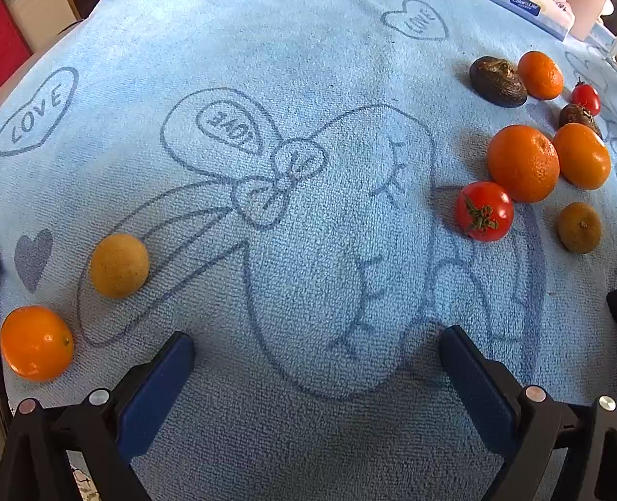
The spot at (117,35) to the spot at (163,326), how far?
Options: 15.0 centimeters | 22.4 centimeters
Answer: 22.4 centimeters
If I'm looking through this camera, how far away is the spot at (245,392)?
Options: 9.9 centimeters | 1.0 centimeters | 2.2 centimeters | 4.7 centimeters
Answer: 9.9 centimeters
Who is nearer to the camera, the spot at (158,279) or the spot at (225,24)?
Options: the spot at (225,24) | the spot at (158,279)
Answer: the spot at (158,279)
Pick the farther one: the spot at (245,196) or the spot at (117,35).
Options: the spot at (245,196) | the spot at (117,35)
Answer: the spot at (117,35)
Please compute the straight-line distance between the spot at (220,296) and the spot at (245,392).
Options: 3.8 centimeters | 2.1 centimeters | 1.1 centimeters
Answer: 3.8 centimeters
